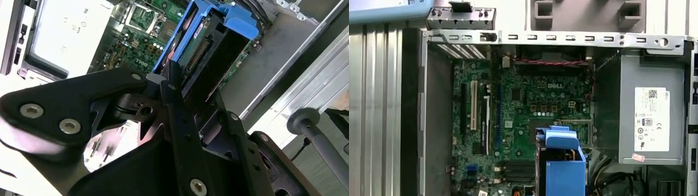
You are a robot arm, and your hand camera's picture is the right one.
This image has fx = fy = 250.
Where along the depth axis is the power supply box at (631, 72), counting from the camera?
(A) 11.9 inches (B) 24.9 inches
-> A
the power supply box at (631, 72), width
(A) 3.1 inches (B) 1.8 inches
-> A
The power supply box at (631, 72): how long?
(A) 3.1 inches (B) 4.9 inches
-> B
